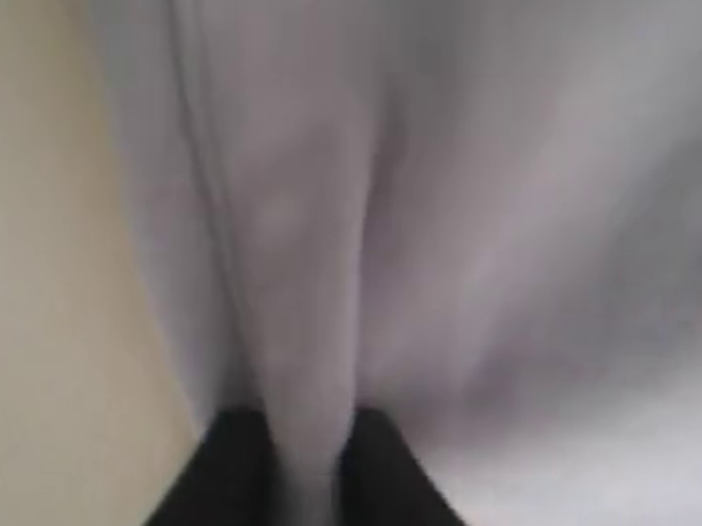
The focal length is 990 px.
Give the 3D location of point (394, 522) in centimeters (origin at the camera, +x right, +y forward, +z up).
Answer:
(0.4, 9.2, -2.3)

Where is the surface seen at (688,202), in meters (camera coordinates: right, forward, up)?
(0.039, 0.118, 0.007)

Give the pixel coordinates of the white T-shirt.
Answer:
(299, 291)

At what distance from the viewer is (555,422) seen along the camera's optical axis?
0.399 ft

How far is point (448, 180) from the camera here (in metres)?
0.112

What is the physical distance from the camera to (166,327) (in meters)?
0.119

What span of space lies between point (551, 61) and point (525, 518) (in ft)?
0.181

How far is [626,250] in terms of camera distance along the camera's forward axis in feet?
0.389

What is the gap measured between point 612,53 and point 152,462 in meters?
0.073

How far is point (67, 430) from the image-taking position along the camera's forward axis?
4.87 inches

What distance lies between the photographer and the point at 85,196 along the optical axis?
0.377 ft

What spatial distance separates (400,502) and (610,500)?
0.040 m

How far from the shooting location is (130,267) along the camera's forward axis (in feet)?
0.384

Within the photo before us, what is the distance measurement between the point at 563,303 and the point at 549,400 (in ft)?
0.039

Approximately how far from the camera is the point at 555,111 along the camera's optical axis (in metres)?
0.112
